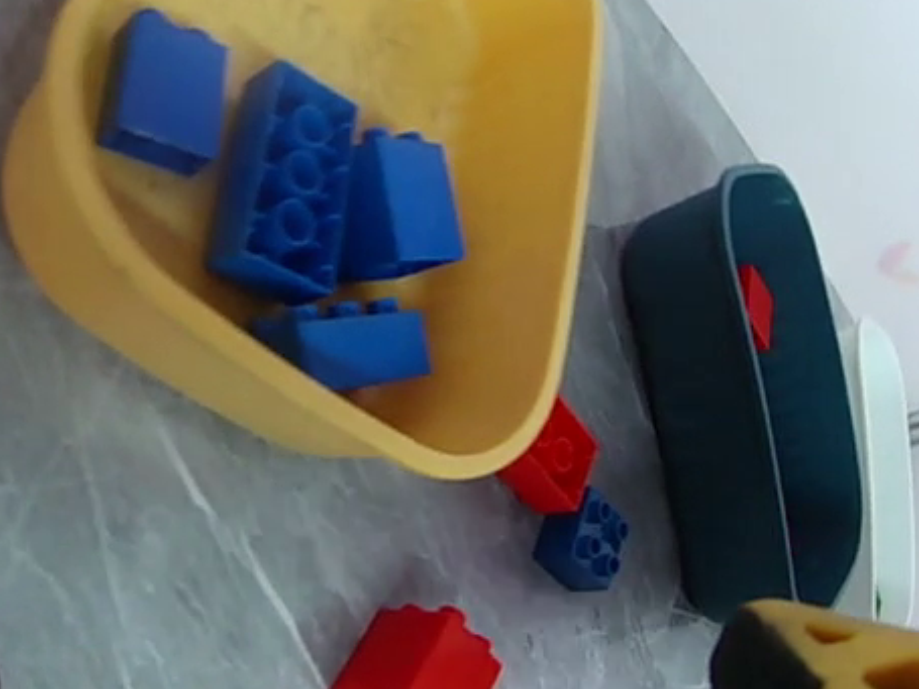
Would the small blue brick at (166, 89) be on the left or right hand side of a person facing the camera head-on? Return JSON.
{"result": "right"}
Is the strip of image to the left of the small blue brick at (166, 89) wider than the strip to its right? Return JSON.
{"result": "no"}
